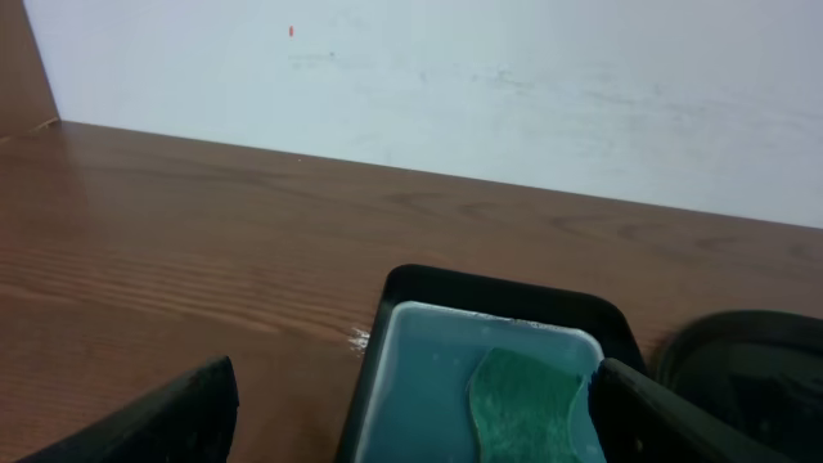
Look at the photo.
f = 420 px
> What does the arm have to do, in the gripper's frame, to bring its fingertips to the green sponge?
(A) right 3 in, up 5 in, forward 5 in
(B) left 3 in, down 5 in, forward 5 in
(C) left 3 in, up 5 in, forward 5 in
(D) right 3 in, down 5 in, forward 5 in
D
